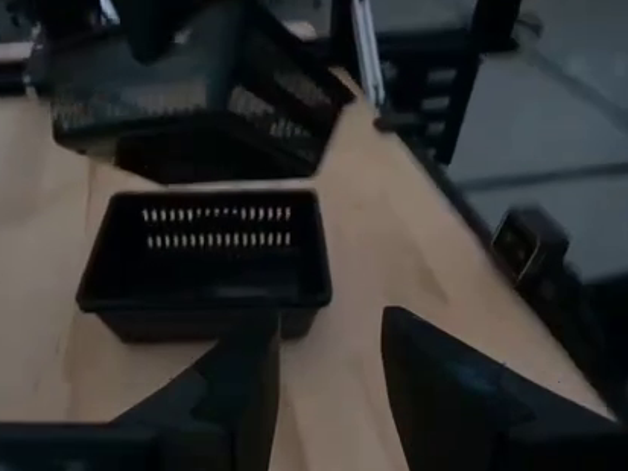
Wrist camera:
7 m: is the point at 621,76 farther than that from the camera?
No

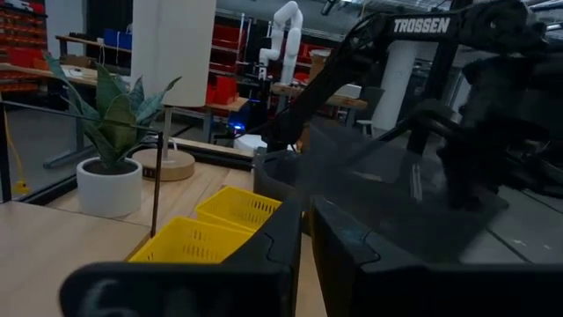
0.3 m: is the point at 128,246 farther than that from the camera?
Yes

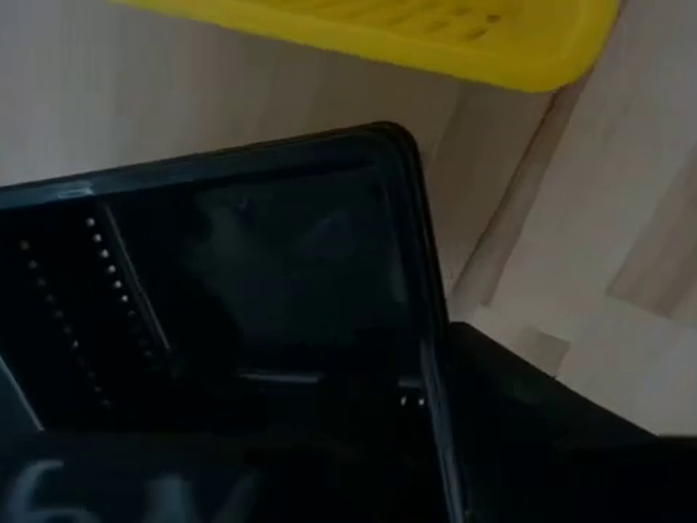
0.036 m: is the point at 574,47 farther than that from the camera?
Yes

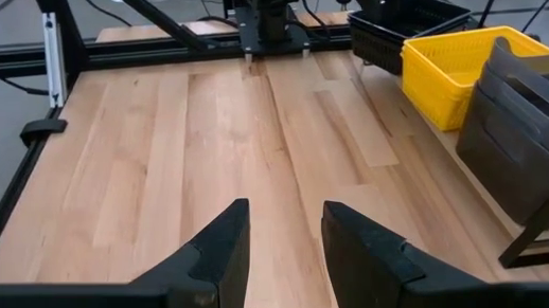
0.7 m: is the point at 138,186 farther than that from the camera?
No

